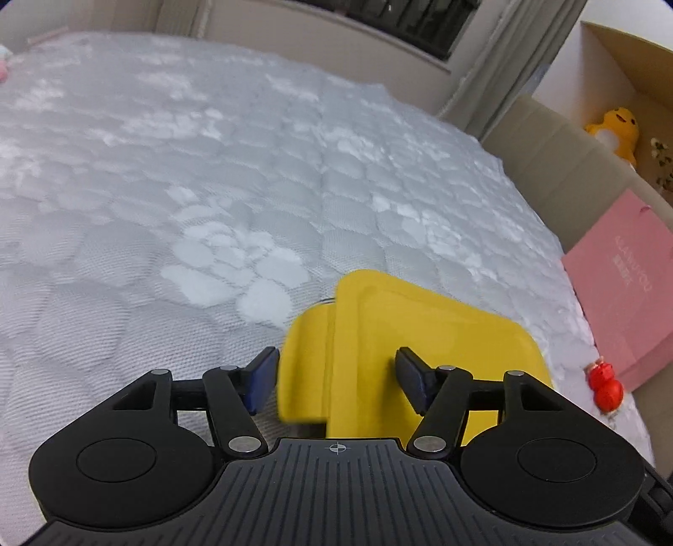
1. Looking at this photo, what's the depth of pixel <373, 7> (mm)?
~1461 mm.
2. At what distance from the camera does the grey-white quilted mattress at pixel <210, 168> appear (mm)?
~333 mm.
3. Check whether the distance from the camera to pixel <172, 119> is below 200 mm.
No.
